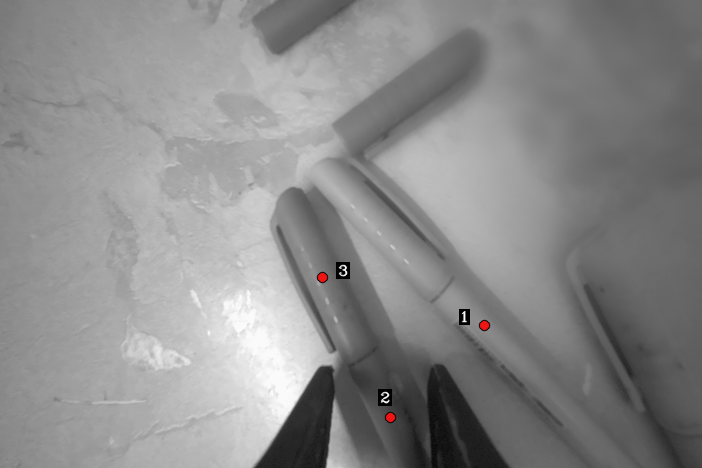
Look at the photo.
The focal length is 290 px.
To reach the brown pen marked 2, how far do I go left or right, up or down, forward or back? 4 mm to the right, 5 mm down and 6 mm back in the gripper frame.
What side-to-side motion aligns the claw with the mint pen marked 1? Maybe 33 mm to the right.
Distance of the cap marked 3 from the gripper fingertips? approx 39 mm
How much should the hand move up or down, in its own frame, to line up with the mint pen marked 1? It's 22 mm up.
